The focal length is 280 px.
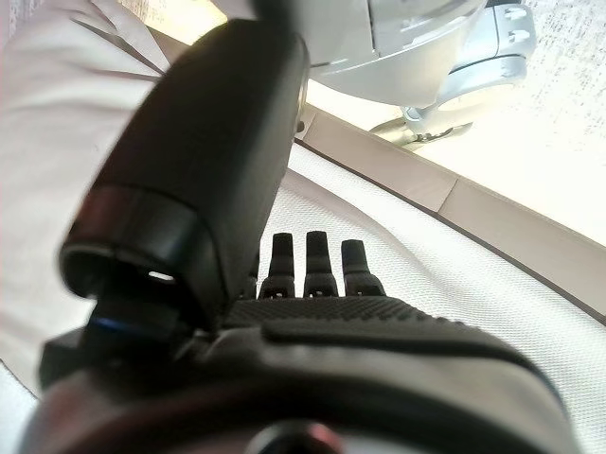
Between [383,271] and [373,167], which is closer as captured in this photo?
[383,271]

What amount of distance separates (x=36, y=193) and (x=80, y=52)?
254 millimetres

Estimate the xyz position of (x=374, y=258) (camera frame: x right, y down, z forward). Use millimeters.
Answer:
(116, 41, 349)

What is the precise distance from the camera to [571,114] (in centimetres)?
45.7

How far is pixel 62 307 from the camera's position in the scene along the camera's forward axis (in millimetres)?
453

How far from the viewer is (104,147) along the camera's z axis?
0.414m

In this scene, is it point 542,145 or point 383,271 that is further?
point 542,145

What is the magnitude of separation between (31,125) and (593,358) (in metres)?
0.822

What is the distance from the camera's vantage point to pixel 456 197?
468mm

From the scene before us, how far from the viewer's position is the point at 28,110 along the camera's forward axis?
1.467 feet

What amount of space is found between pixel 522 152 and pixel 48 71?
2.650ft

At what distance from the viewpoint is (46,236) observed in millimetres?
436

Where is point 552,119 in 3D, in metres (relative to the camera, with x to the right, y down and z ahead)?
(0.452, -0.175, 0.468)

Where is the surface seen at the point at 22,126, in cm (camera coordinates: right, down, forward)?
(-40.4, -15.5, 44.6)

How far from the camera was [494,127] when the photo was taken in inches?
19.78

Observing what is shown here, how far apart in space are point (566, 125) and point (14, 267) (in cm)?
94.8

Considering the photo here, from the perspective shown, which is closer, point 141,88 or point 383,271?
point 383,271

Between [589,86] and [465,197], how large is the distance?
25.9 cm

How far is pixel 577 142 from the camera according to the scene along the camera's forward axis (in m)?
0.460

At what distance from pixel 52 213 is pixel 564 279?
0.770m

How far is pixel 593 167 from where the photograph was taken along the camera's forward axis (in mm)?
457
